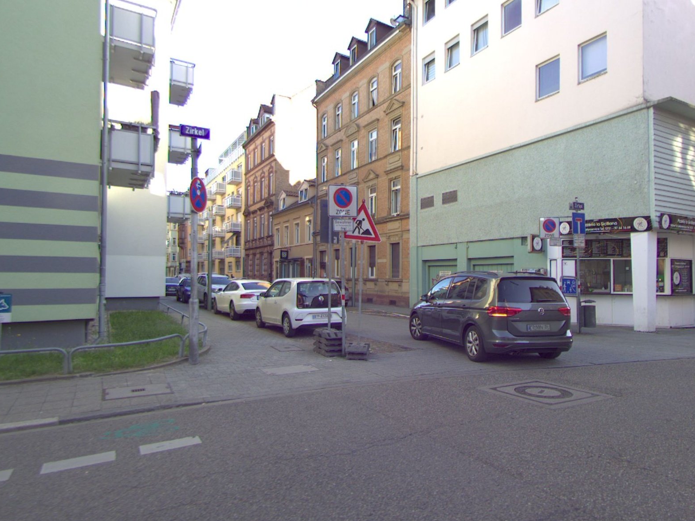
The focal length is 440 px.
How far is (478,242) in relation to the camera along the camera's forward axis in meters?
18.0

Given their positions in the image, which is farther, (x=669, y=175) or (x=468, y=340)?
(x=669, y=175)

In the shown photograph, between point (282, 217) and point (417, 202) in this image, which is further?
point (282, 217)

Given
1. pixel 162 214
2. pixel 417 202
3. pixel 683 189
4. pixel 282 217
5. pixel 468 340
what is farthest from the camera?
pixel 282 217

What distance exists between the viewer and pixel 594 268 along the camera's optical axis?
1541cm

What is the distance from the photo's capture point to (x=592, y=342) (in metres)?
9.99

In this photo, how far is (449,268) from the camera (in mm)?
20080

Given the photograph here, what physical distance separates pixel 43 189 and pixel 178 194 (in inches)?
436

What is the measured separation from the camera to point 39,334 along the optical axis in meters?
8.12

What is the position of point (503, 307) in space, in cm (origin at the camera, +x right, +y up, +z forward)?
(254, -74, 703)

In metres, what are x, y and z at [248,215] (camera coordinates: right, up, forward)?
(-10.75, 4.68, 47.66)

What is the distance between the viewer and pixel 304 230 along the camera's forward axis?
34335mm

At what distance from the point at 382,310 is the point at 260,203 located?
91.1 ft

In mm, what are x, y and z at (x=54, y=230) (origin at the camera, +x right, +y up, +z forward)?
(-5314, 529, 8102)

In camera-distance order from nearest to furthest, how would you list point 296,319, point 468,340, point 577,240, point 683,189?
point 468,340 < point 296,319 < point 577,240 < point 683,189

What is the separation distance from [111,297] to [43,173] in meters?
9.98

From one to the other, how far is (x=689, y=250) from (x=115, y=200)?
810 inches

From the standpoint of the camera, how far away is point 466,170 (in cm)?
1869

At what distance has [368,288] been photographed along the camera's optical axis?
2569 cm

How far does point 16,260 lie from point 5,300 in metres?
0.82

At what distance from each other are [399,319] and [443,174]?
7.86m

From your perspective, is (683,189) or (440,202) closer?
(683,189)

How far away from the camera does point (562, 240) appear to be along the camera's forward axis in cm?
1476
